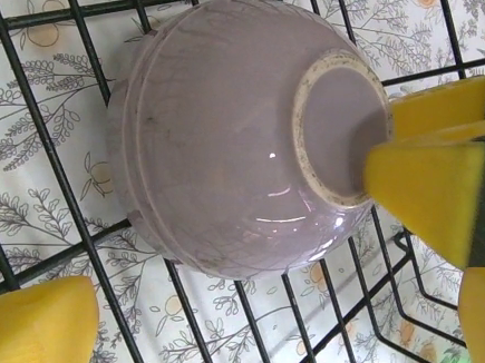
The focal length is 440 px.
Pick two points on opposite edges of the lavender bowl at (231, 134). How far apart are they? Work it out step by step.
Real span ≈ 9.6 cm
Edges: (210, 275), (279, 1)
Span in the image = √((279 - 210)² + (275 - 1)²) = 283 px
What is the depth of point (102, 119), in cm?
18.3
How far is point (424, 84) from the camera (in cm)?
35.2
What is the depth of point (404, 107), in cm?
21.1
